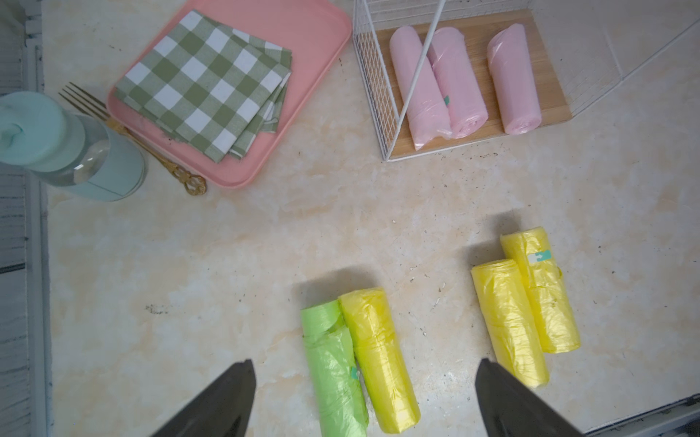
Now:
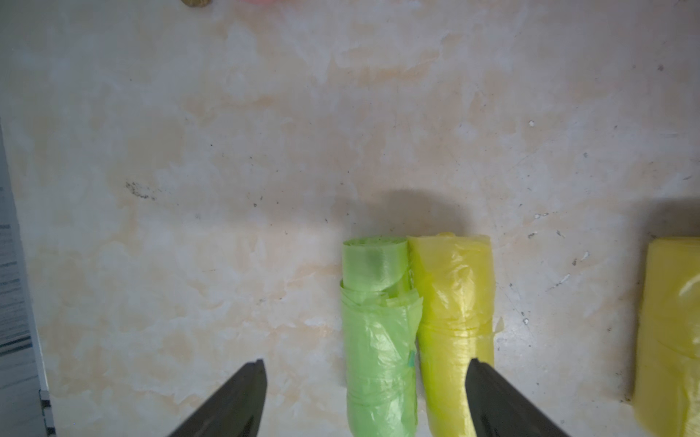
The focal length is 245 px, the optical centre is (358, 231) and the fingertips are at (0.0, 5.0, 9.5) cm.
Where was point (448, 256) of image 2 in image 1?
[358, 302]
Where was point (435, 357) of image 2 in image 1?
[366, 366]
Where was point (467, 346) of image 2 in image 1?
[381, 352]
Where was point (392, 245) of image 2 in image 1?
[328, 303]
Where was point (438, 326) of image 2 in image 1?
[363, 345]
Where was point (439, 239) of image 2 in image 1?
[352, 293]
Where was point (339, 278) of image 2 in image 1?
[302, 335]
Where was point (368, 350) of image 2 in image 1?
[324, 372]
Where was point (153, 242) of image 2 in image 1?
[165, 344]
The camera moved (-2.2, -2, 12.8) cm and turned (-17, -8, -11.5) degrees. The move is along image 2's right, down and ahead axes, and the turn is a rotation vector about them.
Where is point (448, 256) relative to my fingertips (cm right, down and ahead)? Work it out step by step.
Same point in image 1: (358, 302)
Lens distortion: small
Corrected for the turn = (358, 302) rotated by (17, 8, 11.5) degrees = (385, 230)
Parallax in x = 385 - 448 = -63 px
Pixels from centre = 385 - 358 = 27 px
Depth = (focal length × move right - pixels from centre × move ahead) / parallax = (245 × (-2.2) - 27 × 12.8) / (-63) = (-539 - 345.6) / (-63) = -884.6 / (-63) = 14.0 cm
Right of the camera = (x - centre x) × depth / focal length = (448 - 358) × 14.0 / 245 = 5.1 cm
Down from the camera = (y - centre y) × depth / focal length = (256 - 231) × 14.0 / 245 = 1.4 cm
From the fingertips = (right, down, depth) - fingertips = (5.1, 1.4, 14.0) - (0.0, 5.0, 9.5) = (5.1, -3.6, 4.5) cm
If I closed now, would that point be between the fingertips? no
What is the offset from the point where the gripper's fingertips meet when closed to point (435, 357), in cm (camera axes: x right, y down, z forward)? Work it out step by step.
Same point in image 1: (366, 366)
Lens distortion: small
Corrected for the turn = (366, 366) rotated by (17, 8, 11.5) degrees = (380, 286)
Parallax in y = 286 - 357 = -71 px
Pixels from centre = 286 - 231 = 55 px
Depth = (focal length × move down - pixels from centre × move ahead) / parallax = (245 × (-2) - 55 × 12.8) / (-71) = (-490 - 704) / (-71) = -1194 / (-71) = 16.8 cm
Right of the camera ≈ 5.2 cm
Down from the camera ≈ 8.0 cm
From the fingertips = (right, down, depth) - fingertips = (5.2, 8.0, 16.8) - (0.0, 5.0, 9.5) = (5.2, 3.0, 7.3) cm
If I closed now, would that point be between the fingertips? no
